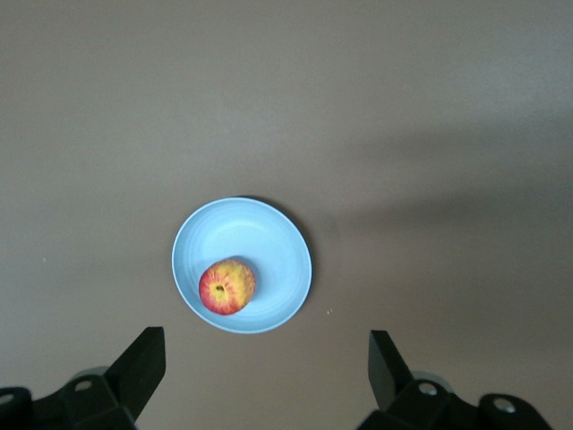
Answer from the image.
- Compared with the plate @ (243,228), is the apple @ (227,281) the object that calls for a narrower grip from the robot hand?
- yes
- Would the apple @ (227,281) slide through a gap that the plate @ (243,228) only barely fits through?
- yes
